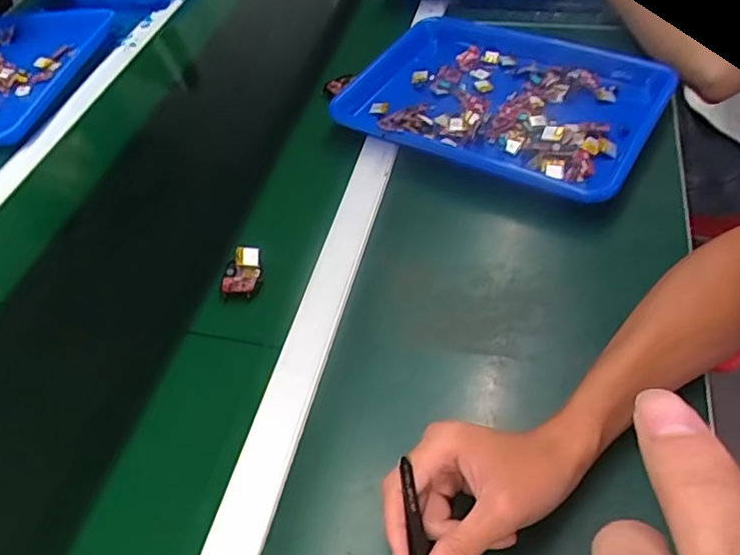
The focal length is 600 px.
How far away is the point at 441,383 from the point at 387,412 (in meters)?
0.050

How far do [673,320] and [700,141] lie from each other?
55.4cm

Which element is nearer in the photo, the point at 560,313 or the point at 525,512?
the point at 525,512

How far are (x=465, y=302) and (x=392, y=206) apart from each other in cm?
13.3

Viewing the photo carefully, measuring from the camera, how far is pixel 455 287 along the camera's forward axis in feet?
1.773

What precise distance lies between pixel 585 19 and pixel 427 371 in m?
0.595

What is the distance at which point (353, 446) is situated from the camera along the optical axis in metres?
0.450

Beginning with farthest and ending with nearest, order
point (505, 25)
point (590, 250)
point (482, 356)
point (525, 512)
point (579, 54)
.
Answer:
point (505, 25)
point (579, 54)
point (590, 250)
point (482, 356)
point (525, 512)

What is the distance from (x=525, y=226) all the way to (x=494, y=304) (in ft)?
0.366

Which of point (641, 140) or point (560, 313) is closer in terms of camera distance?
point (560, 313)

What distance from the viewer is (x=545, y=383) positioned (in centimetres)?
47.6

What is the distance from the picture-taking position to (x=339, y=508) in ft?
1.402

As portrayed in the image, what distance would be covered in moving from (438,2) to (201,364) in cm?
64.5

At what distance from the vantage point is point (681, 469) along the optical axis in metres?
0.121

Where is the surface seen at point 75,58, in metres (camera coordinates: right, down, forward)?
(-0.433, -0.322, 0.879)

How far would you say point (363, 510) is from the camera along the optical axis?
0.428m

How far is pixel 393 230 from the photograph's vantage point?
572mm

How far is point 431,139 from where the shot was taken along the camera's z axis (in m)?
0.648

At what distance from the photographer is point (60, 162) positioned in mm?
1373

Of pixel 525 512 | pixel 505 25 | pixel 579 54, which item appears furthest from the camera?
pixel 505 25

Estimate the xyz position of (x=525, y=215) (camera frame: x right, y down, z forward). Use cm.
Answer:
(16.0, -6.4, 61.2)

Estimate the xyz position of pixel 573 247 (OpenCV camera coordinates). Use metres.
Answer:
(0.189, -0.028, 0.554)
